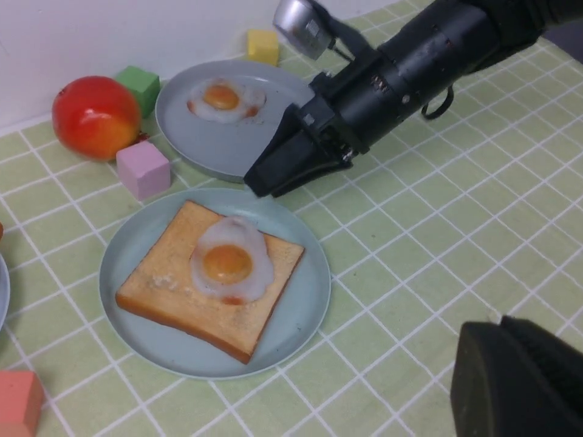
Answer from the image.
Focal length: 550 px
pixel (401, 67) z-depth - 37.8 cm
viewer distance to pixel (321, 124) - 39.1 cm
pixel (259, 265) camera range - 45.0 cm
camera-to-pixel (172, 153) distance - 57.3 cm
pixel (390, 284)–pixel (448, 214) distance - 12.4 cm
